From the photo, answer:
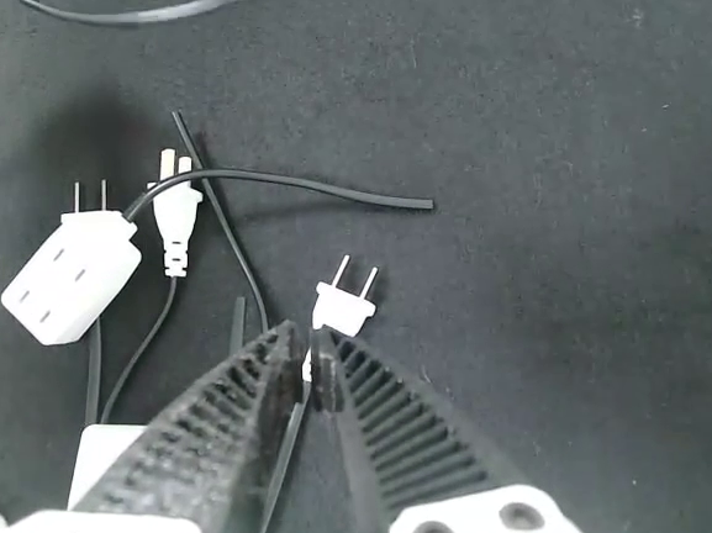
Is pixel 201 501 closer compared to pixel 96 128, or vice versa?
pixel 201 501

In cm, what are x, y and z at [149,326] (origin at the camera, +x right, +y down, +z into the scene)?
(-8.6, 2.5, 23.4)

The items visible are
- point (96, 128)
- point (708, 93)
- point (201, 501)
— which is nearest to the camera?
point (201, 501)

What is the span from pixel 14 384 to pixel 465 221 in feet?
0.656

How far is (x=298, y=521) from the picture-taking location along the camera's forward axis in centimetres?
21.0

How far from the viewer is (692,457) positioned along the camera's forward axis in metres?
0.204

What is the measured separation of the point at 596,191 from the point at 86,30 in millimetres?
251

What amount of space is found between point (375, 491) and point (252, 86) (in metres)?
0.215

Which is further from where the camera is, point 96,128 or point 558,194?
point 96,128

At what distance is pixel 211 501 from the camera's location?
0.081 metres

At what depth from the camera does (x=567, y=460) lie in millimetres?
207

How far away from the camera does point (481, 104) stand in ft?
0.811

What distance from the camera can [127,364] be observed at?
0.231 m

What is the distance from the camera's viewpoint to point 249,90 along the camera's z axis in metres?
0.259

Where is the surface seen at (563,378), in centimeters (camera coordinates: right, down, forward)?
(7.9, 4.2, 21.5)

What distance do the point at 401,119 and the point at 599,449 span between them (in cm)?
15.5

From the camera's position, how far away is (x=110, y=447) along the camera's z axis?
19.9cm

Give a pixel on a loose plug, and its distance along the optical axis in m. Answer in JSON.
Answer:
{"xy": [342, 305], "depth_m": 0.219}
